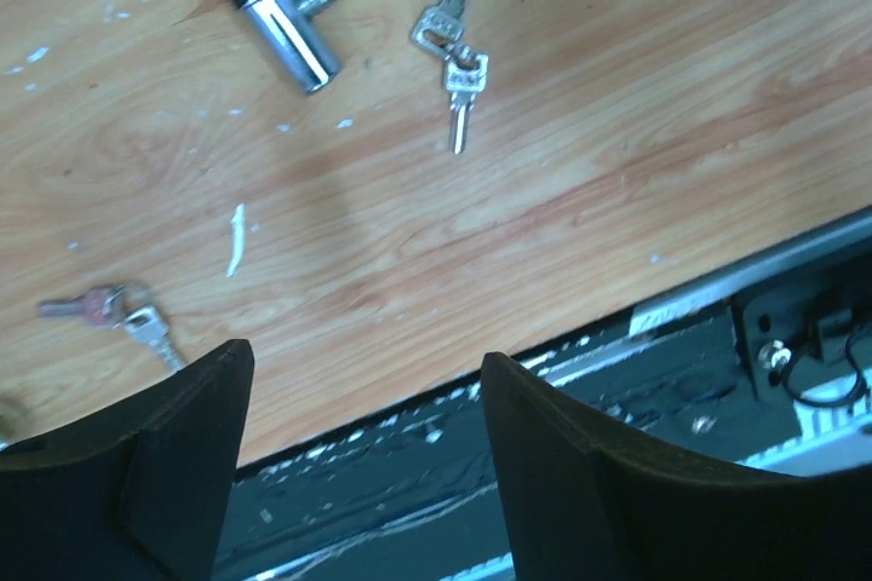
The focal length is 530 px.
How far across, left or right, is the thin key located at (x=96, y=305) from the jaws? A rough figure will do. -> Just about 13 cm to the left.
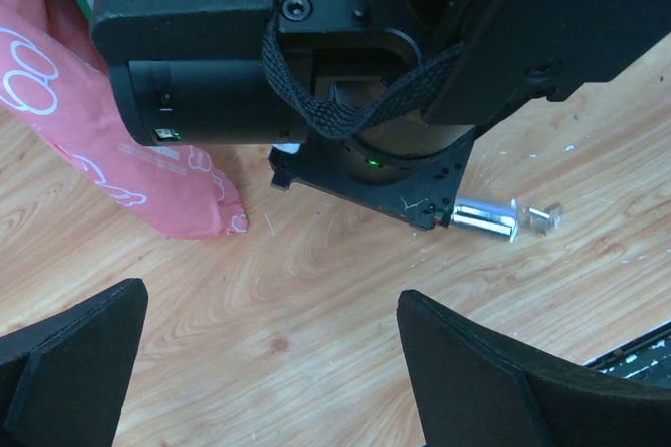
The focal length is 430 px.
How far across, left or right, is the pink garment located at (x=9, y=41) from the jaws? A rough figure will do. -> Just about 12 cm to the left.
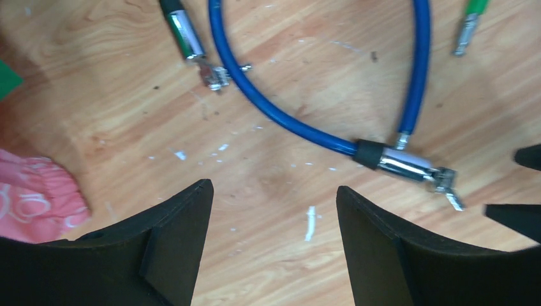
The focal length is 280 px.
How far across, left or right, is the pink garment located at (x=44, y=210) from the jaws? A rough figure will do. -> Just about 19 cm to the left.
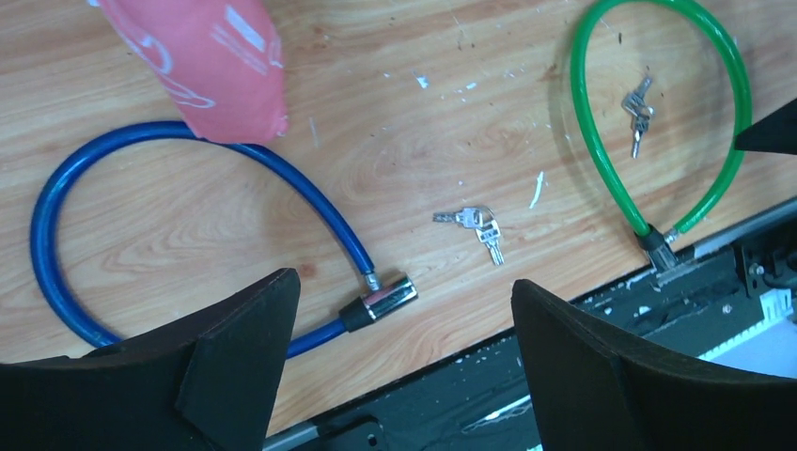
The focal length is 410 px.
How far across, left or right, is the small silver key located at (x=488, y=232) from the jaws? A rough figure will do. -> Just about 7 cm to the right.
